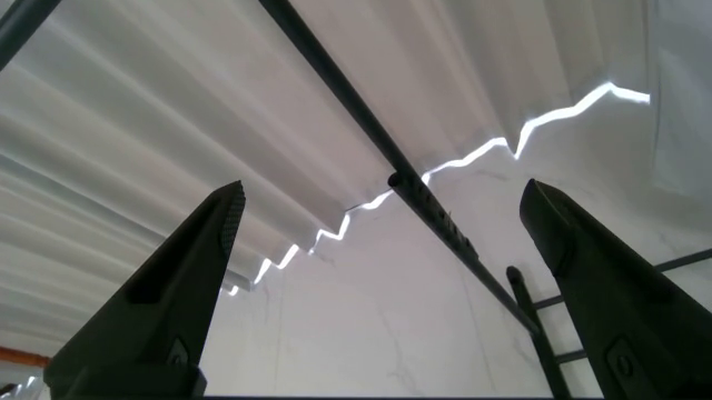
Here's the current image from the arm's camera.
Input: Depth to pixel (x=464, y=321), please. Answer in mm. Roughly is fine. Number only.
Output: 1022
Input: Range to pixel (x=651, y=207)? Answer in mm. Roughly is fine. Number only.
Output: 916
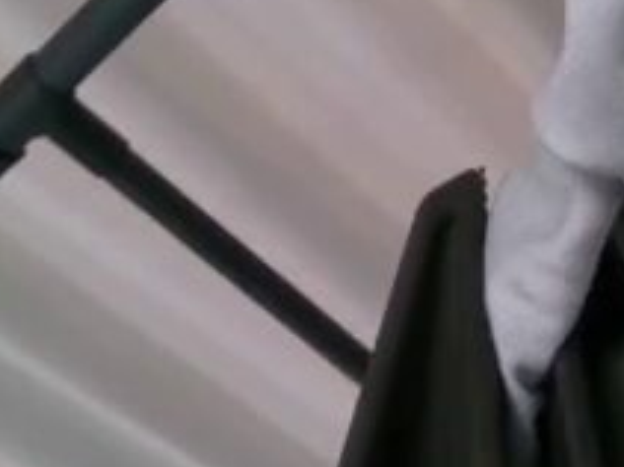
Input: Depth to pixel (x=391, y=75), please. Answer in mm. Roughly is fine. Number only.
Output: 956
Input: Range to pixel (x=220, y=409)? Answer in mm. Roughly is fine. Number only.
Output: 1180
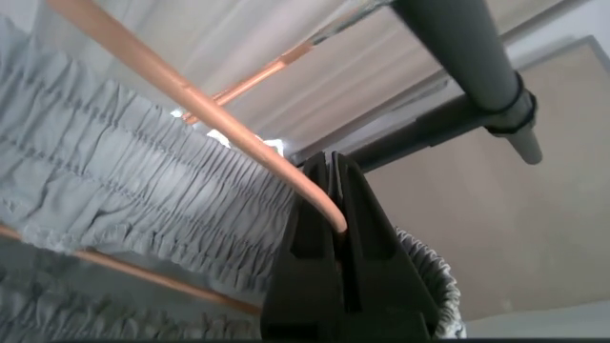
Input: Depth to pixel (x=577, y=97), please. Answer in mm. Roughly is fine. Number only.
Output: 976
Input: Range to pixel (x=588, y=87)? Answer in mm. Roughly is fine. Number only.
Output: 967
